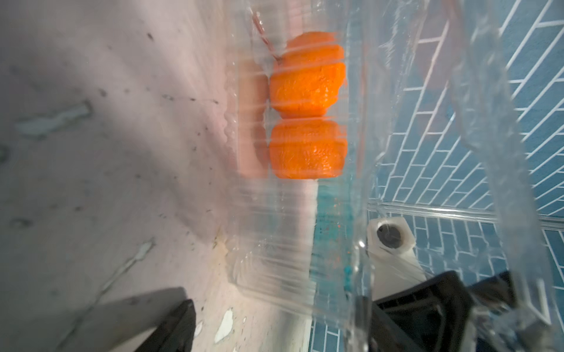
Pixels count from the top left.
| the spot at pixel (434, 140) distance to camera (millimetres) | 544 |
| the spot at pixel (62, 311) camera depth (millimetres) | 52 |
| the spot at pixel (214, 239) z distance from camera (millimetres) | 111 |
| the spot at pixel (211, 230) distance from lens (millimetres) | 108 |
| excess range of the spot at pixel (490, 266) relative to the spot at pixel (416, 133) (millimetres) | 124 |
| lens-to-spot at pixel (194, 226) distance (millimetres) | 95 |
